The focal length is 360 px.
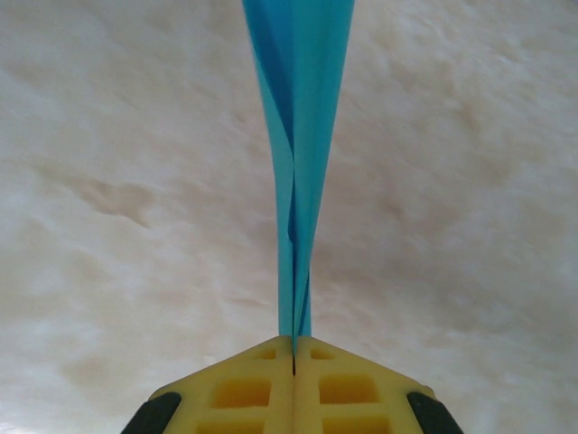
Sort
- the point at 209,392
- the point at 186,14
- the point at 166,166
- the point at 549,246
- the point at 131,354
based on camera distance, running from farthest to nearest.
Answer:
the point at 549,246 > the point at 186,14 > the point at 166,166 > the point at 131,354 > the point at 209,392

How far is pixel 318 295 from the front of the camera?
27.7 centimetres

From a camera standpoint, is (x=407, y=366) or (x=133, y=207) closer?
(x=133, y=207)

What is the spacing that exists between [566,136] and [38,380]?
52.5 cm

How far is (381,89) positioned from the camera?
327 mm

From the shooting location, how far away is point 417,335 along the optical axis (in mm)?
295

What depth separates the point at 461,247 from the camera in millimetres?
322

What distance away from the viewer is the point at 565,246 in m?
0.36

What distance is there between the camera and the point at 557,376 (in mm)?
327

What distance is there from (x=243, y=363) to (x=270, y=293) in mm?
195

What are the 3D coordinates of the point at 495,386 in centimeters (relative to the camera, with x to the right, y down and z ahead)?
(18.0, 14.4, 30.7)

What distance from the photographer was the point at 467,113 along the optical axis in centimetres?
35.0

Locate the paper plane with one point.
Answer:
(298,135)

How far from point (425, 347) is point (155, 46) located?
32.7 cm

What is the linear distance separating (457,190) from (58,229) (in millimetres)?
329

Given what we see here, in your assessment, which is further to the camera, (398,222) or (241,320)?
(398,222)

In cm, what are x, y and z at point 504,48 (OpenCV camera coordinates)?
(23.3, -18.7, 38.0)

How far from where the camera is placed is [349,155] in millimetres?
306
